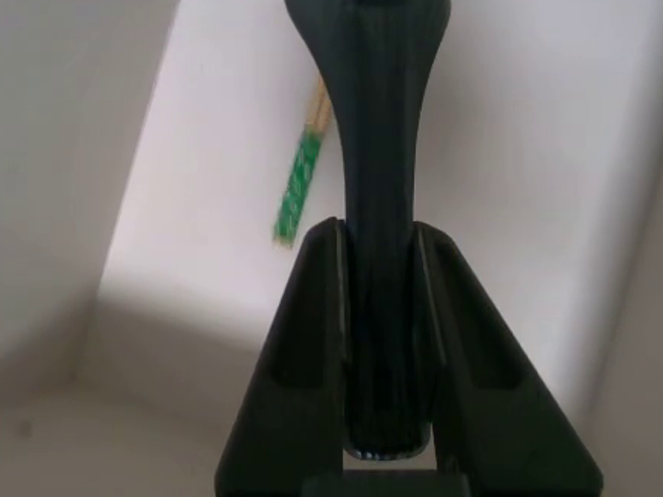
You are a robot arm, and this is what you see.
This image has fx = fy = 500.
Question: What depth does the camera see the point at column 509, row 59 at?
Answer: 27.6 centimeters.

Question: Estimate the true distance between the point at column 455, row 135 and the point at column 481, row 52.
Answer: 4.8 centimeters.

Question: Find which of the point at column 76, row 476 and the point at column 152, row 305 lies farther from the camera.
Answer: The point at column 152, row 305.

